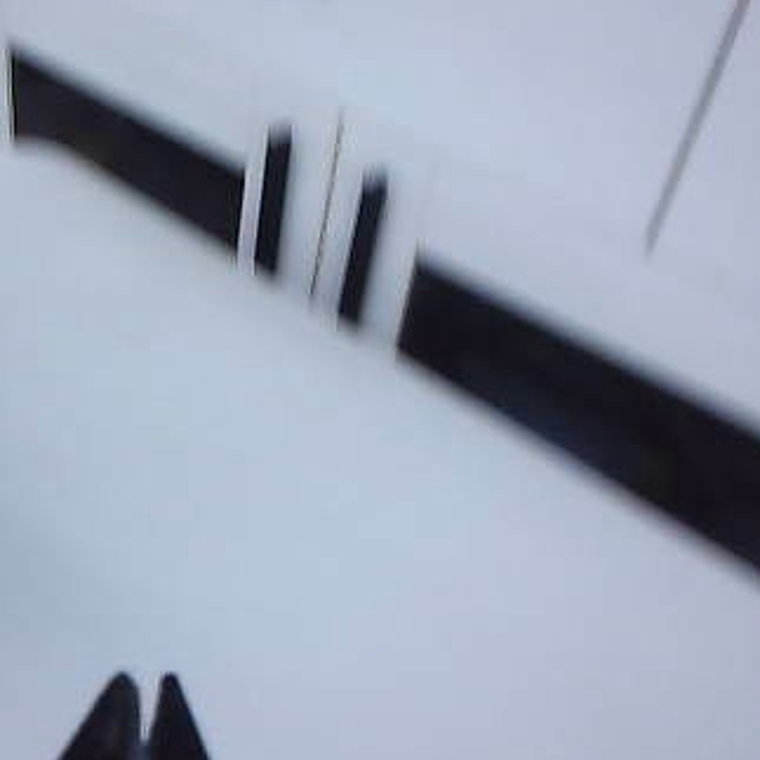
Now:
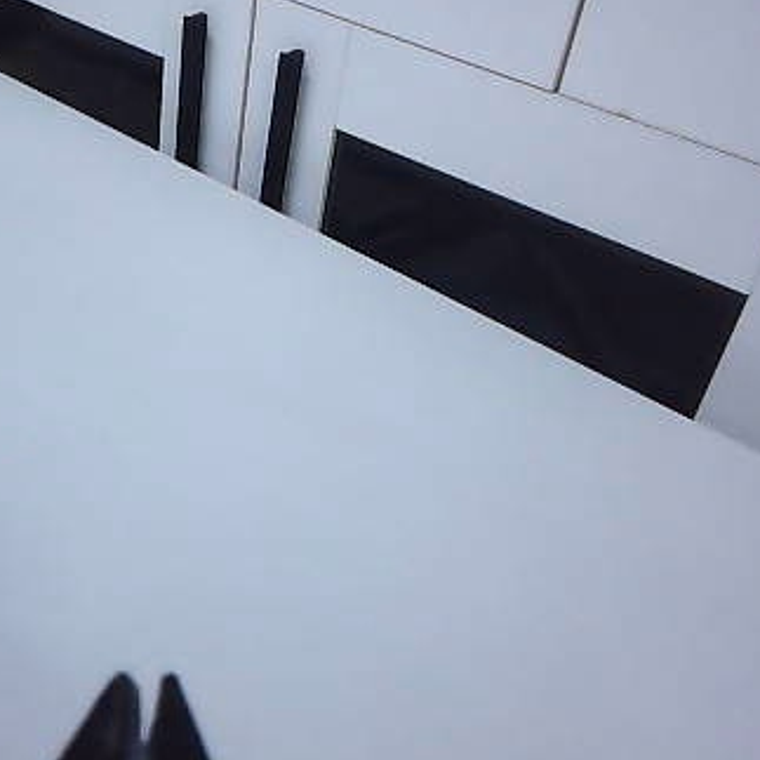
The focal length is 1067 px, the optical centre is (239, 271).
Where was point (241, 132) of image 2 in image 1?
[323, 237]
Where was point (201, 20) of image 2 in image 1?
[286, 127]
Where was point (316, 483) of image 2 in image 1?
[390, 644]
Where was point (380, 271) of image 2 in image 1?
[458, 397]
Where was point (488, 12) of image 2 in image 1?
[578, 154]
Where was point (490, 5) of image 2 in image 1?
[581, 147]
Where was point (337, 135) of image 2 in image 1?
[419, 249]
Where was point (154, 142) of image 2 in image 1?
[233, 237]
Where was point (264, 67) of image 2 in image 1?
[349, 177]
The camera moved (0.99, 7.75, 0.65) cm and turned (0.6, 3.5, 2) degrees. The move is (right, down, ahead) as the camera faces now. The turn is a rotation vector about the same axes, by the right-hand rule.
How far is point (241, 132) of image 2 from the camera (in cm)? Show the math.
Same point in image 1: (323, 237)
Lens distortion: small
Without the rotation = (323, 237) rotated by (-0.6, -3.5, -2) degrees = (257, 246)
Parallax in y = 246 − 132 = 114 px
Pixels from centre = 246 − 271 = -25 px
Depth = (focal length × move down − pixels from centre × move ahead) / parallax = (1067 × 7.75 − (-25) × 0.65) / 114 = (8269.25 − (-16.25)) / 114 = 8285.5 / 114 = 72.7 cm
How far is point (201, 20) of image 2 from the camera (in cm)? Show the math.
Same point in image 1: (286, 127)
Lens distortion: small
Without the rotation = (286, 127) rotated by (-0.6, -3.5, -2) degrees = (216, 138)
Parallax in y = 138 − 20 = 118 px
Pixels from centre = 138 − 271 = -133 px
Depth = (focal length × move down − pixels from centre × move ahead) / parallax = (1067 × 7.75 − (-133) × 0.65) / 118 = (8269.25 − (-86.45)) / 118 = 8355.7 / 118 = 70.8 cm
